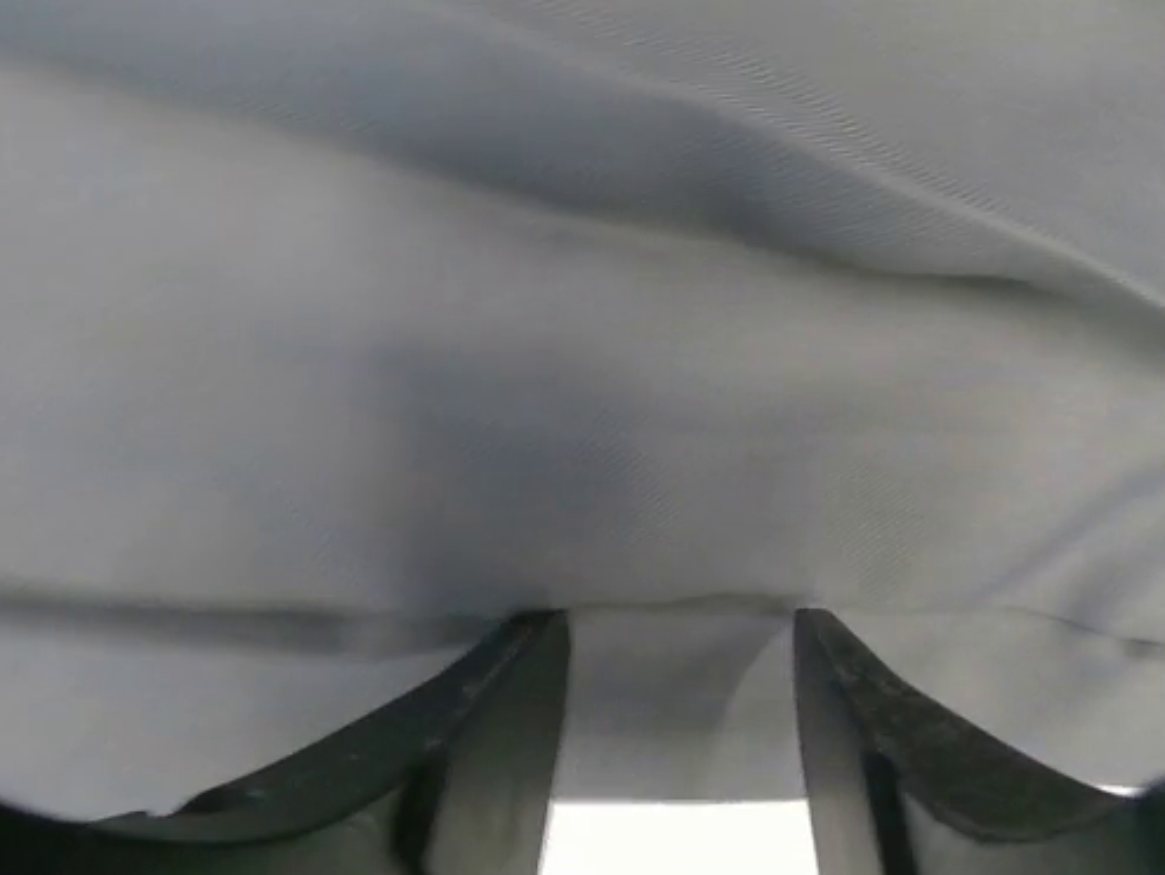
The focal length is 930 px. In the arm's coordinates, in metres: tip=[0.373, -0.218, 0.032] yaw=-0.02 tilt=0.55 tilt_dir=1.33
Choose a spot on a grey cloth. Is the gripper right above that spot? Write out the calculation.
Grey cloth: at (286, 366)
Going straight down, the gripper lands at: (672, 613)
Offset right in the image ≈ -0.051 m
Offset up in the image ≈ 0.044 m
Image right, in the arm's axes = (cos(yaw), sin(yaw)) = (cos(-0.02), sin(-0.02)) = (1.000, -0.020)
Image up, in the arm's axes = (-sin(yaw), cos(yaw)) = (0.020, 1.000)
Move = offset right · image right + offset up · image up = -0.051 · (1.000, -0.020) + 0.044 · (0.020, 1.000) = (-0.050, 0.045) m
New position = tip + move = (0.373, -0.218) + (-0.050, 0.045) = (0.323, -0.173) m
Distance to move = √((-0.050)² + 0.045²) = 0.067 m
Lined up (within 0.02 m)? 0.067 ≥ 0.02, so no
